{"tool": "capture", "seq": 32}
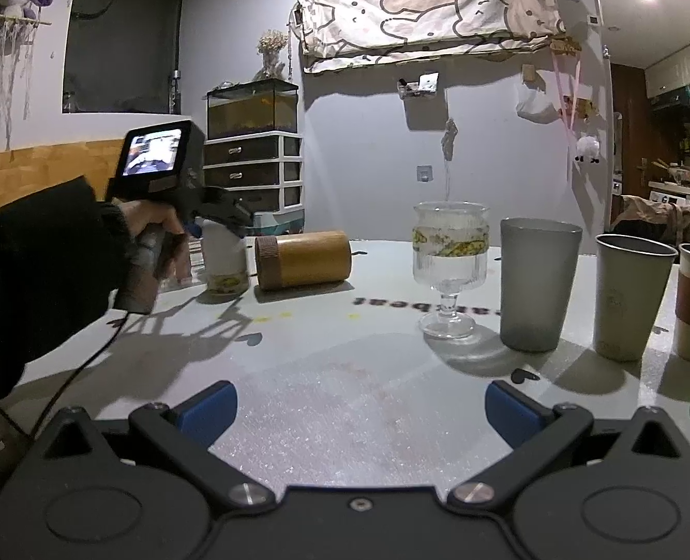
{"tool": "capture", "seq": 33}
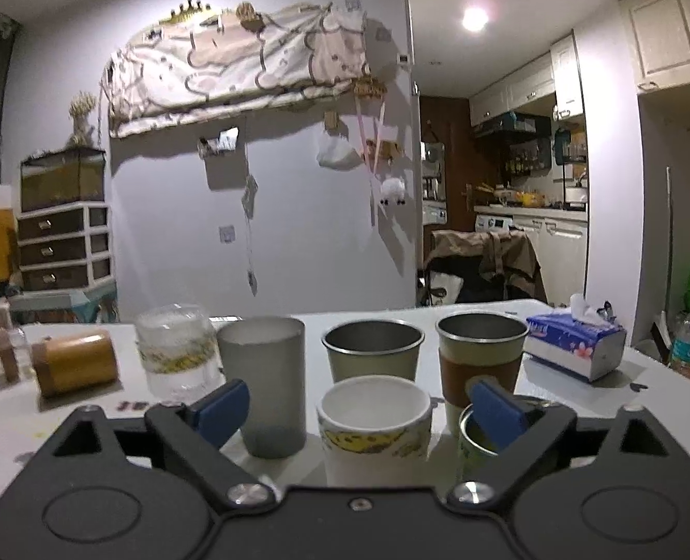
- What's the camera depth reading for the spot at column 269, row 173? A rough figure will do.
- approximately 1.25 meters
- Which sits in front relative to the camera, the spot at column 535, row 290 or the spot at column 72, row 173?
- the spot at column 72, row 173
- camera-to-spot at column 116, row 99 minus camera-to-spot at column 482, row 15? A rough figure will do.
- approximately -0.49 meters
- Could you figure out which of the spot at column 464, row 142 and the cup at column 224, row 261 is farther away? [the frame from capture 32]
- the spot at column 464, row 142
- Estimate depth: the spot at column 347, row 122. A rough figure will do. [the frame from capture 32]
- approximately 1.32 meters
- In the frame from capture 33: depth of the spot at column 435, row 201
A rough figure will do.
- approximately 3.32 meters
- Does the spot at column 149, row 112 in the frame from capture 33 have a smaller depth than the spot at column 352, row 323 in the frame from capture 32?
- no
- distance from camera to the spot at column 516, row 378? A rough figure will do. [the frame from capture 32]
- approximately 0.27 meters
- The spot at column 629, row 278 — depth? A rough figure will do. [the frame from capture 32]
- approximately 0.25 meters
